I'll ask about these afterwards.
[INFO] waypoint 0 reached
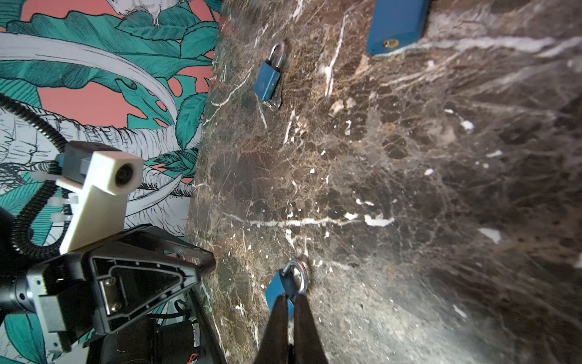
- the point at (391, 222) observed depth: 13.7 cm.
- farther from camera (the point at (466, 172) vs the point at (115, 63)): The point at (115, 63).
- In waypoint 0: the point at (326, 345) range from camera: 16.6 cm.
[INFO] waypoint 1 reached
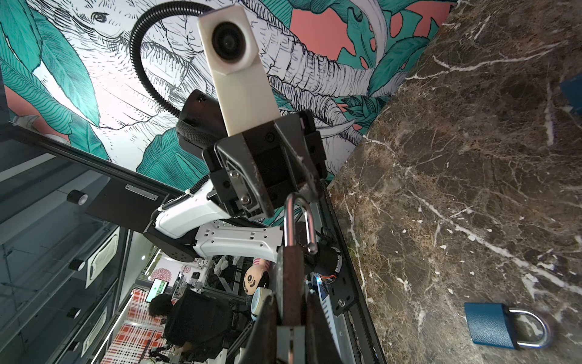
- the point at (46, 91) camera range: 55.8 cm.
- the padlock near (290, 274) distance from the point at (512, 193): 31.4 cm.
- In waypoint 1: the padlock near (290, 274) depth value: 8.4 cm.
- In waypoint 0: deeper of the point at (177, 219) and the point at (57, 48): The point at (177, 219).
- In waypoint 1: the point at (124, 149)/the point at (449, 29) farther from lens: The point at (124, 149).
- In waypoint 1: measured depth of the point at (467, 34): 39.6 cm.
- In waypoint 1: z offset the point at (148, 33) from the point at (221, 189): 31.2 cm.
